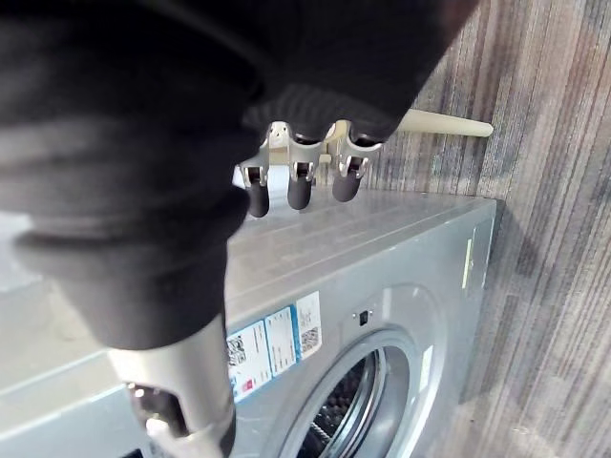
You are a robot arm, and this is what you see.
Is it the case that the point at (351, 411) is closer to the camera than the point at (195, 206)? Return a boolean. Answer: false
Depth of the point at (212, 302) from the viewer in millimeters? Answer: 64 millimeters
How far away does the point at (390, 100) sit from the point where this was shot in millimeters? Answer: 70 millimeters
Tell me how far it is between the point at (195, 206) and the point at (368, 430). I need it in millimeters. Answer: 636 millimeters
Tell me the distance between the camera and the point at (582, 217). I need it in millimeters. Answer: 501 millimeters
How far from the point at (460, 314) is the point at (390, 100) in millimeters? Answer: 647 millimeters
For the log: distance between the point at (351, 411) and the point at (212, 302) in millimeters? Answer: 574 millimeters
